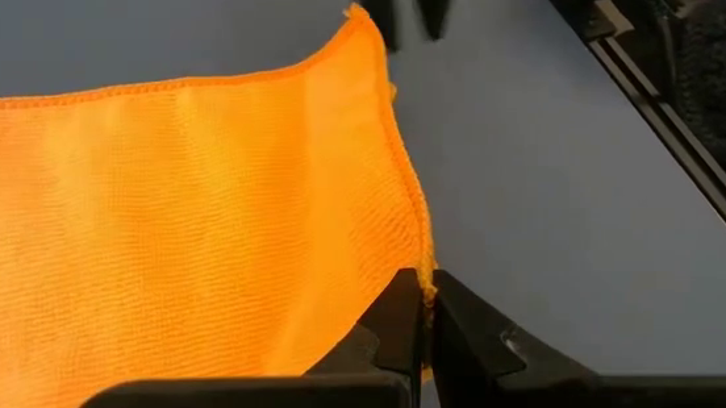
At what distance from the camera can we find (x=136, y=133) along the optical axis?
176 millimetres

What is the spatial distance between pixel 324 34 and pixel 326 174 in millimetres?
89

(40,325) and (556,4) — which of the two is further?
(556,4)

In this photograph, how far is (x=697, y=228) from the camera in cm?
19.7

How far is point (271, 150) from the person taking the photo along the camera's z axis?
182mm

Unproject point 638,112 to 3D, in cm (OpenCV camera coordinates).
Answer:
(15.3, -5.1, 22.9)

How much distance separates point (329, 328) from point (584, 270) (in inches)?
4.51

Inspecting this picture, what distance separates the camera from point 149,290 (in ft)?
0.489

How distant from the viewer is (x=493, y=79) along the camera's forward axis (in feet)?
0.728

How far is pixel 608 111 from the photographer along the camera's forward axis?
224 mm

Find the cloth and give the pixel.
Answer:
(157, 240)

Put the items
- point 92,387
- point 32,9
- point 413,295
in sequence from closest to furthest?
point 413,295 < point 92,387 < point 32,9

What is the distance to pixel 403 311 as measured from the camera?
0.261 ft

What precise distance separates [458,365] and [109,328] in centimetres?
12.2

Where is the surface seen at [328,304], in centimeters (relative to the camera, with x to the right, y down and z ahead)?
(-1.2, 3.4, 14.3)

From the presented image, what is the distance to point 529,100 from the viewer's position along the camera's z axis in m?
0.219

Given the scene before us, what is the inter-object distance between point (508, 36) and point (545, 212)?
110mm

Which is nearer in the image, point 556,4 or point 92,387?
point 92,387
